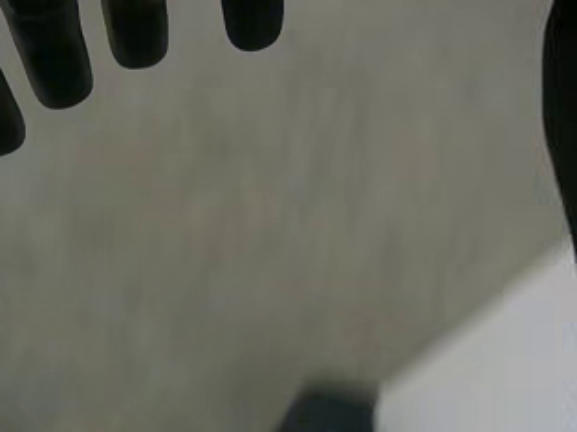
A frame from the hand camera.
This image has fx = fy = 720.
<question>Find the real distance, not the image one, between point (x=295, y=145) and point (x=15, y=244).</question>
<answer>239mm</answer>
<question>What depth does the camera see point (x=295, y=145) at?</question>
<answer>606mm</answer>
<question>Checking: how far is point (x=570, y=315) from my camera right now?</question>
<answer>542mm</answer>
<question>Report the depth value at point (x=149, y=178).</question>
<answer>583mm</answer>
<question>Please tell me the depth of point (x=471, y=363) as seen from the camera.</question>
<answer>574mm</answer>
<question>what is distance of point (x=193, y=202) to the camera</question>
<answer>591mm</answer>
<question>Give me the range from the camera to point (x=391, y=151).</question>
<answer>623mm</answer>
